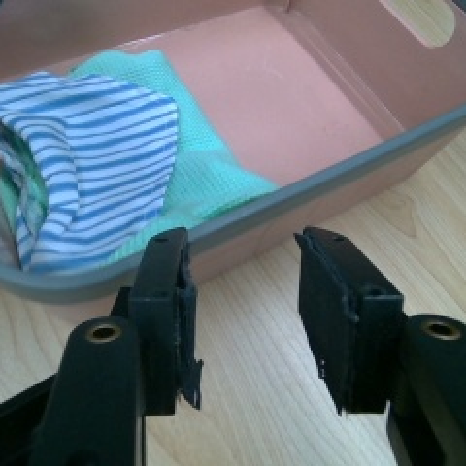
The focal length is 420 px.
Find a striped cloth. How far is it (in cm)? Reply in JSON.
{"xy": [82, 131], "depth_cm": 21.6}
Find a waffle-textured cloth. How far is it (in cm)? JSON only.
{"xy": [214, 185], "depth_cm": 21.5}
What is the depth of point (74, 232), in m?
0.194
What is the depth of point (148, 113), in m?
0.224
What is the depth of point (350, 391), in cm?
7.7
